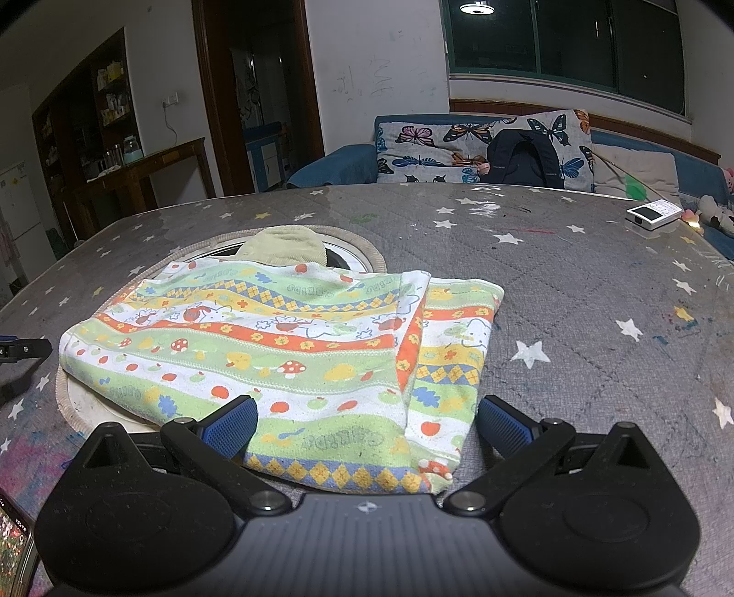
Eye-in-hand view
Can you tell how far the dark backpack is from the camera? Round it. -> 120 centimeters
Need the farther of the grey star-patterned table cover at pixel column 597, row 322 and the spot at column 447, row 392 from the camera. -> The grey star-patterned table cover at pixel column 597, row 322
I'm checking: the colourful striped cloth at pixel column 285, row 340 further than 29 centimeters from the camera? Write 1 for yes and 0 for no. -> 0
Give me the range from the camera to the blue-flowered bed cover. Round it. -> Not in the image
